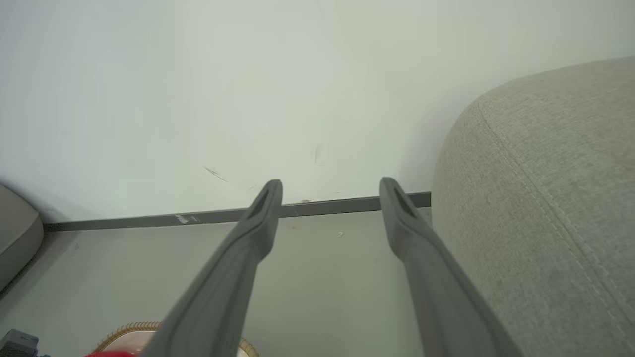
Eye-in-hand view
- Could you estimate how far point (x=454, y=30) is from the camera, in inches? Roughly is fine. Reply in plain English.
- The range from the camera to point (x=454, y=30) is 12 in.
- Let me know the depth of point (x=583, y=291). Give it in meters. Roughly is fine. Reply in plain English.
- Measured from the camera, point (x=583, y=291) is 0.12 m away.
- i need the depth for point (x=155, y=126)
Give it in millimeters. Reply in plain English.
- Point (x=155, y=126) is at a depth of 489 mm.
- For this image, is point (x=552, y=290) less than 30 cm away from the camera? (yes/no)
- Yes.
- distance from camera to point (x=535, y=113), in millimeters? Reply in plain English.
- In this image, the depth of point (x=535, y=113) is roughly 194 mm.
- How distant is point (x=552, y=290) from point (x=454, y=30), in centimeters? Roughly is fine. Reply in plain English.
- A straight line from point (x=454, y=30) to point (x=552, y=290) would be 32 cm long.
